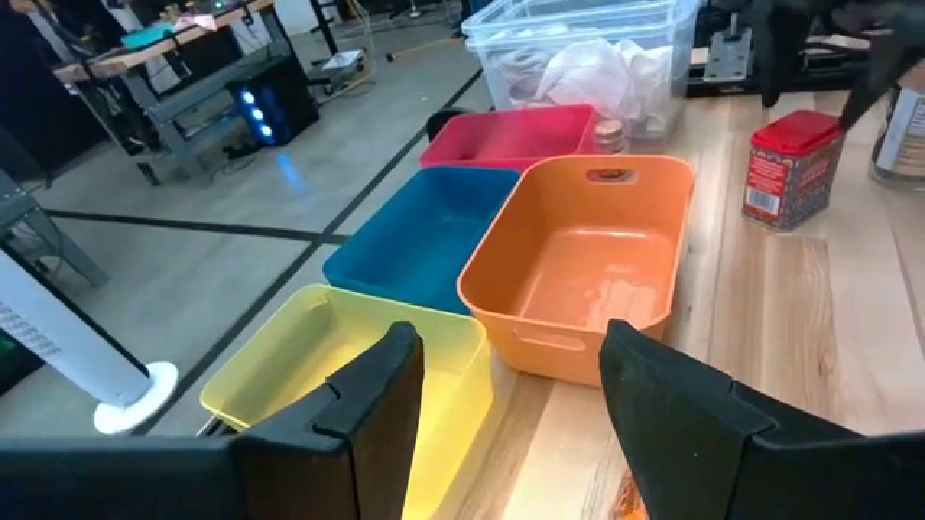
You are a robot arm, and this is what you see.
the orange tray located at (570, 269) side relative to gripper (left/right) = right
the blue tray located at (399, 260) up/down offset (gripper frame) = 11.1 cm down
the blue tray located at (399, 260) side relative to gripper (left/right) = left
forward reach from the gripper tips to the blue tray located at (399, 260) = 37.2 cm
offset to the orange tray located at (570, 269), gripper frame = 8.5 cm right, then 9.8 cm down, then 31.4 cm forward
